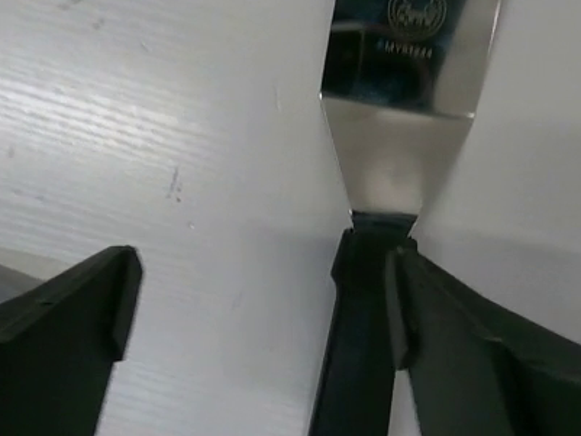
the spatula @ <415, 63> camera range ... 218 mm.
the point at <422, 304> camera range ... 127 mm.
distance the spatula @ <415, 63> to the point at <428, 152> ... 35 mm.
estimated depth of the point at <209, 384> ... 241 mm.
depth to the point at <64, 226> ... 235 mm.
